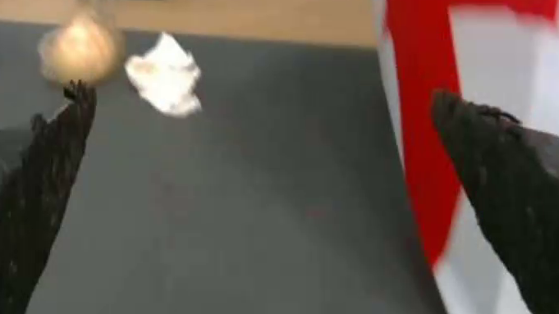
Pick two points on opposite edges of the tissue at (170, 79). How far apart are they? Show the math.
True size ≈ 6.8 cm
Edge pixels: (144, 99), (194, 61)
Size in pixels = √((194 - 144)² + (99 - 61)²) = 63 px
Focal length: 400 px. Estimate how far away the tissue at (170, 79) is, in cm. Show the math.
Depth = focal length · true size / size in pixels = 400 · 6.8 / 63 = 43.2 cm
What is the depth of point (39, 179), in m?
0.093
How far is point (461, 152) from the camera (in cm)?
10.7
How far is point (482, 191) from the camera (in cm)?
9.9
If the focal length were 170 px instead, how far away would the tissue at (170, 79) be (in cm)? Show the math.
Depth = focal length · true size / size in pixels = 170 · 6.8 / 63 = 18.3 cm
